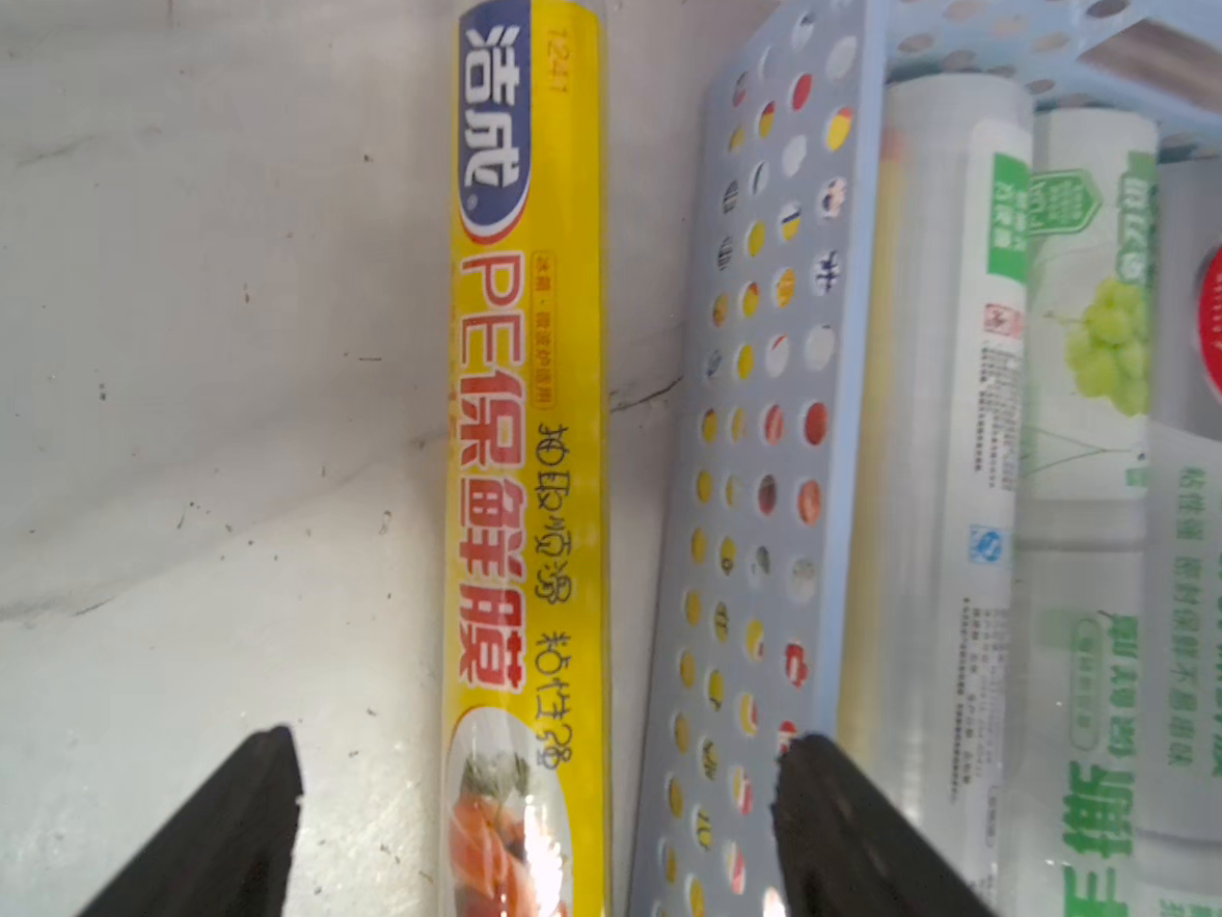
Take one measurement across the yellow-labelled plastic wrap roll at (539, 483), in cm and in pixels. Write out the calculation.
Actual size ~ 3.8 cm
Edges: (449, 483), (606, 484)
Apparent size = sqrt((606 - 449)**2 + (484 - 483)**2) = 157 px
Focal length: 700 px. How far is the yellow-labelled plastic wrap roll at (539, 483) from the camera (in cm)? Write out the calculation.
Distance = focal length * actual size / apparent size = 700 * 3.8 / 157 = 16.9 cm
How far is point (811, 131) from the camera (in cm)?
15.9
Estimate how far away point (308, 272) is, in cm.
18.1
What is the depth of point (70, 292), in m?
0.166
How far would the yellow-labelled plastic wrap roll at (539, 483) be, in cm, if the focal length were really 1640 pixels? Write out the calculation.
Distance = focal length * actual size / apparent size = 1640 * 3.8 / 157 = 39.7 cm
